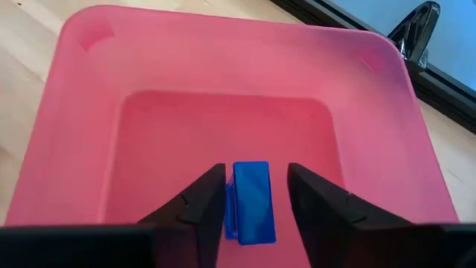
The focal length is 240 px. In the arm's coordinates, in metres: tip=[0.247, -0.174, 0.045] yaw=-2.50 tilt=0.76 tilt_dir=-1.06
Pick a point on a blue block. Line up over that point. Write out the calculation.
Blue block: pixel (253, 201)
Going straight down, the gripper lands at: (260, 173)
Gap right in the picture ≈ -0.005 m
Gap up in the picture ≈ -0.013 m
Picture right, in the arm's axes = (cos(yaw), sin(yaw)) = (cos(-2.50), sin(-2.50)) = (-0.801, -0.598)
Picture up, in the arm's axes = (-sin(yaw), cos(yaw)) = (0.598, -0.801)
Move = gap right · picture right + gap up · picture up = -0.005 · (-0.801, -0.598) + (-0.013) · (0.598, -0.801) = (-0.004, 0.013) m
Target = tip + move = (0.247, -0.174) + (-0.004, 0.013) = (0.243, -0.161) m
Distance to move = √((-0.004)² + 0.013²) = 0.014 m
Lined up before the move (within 0.02 m)? 0.014 < 0.02, so yes
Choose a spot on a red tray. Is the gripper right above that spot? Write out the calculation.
Red tray: pixel (82, 118)
Going straight down, the gripper lands at: (260, 173)
Gap right in the picture ≈ -0.092 m
Gap up in the picture ≈ 0.031 m
Picture right, in the arm's axes = (cos(yaw), sin(yaw)) = (cos(-2.50), sin(-2.50)) = (-0.801, -0.598)
Picture up, in the arm's axes = (-sin(yaw), cos(yaw)) = (0.598, -0.801)
Move = gap right · picture right + gap up · picture up = -0.092 · (-0.801, -0.598) + 0.031 · (0.598, -0.801) = (0.092, 0.030) m
Target = tip + move = (0.247, -0.174) + (0.092, 0.030) = (0.339, -0.144) m
Distance to move = √(0.092² + 0.030²) = 0.097 m
Lined up (within 0.02 m)? 0.097 ≥ 0.02, so no
